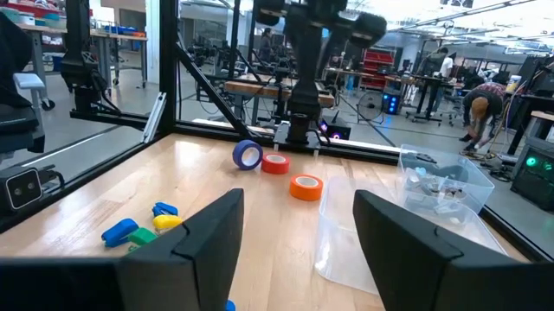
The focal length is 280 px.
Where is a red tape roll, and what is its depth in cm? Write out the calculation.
Position in the image: (275, 162)
Edge pixels: (261, 164), (288, 164)
Size in the image = 288 − 261 = 27 px
True size ≈ 5.8 cm
Distance from the camera = focal length × true size / size in the image = 280 × 5.8 / 27 = 60.1 cm
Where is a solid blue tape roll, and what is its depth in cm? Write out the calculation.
Position in the image: (247, 152)
Edge pixels: (237, 144), (257, 165)
Size in the image = √((257 − 237)² + (165 − 144)²) = 29 px
True size ≈ 6.0 cm
Distance from the camera = focal length × true size / size in the image = 280 × 6.0 / 29 = 57.9 cm
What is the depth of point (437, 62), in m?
4.540
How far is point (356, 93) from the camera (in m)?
4.520
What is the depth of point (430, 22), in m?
4.383
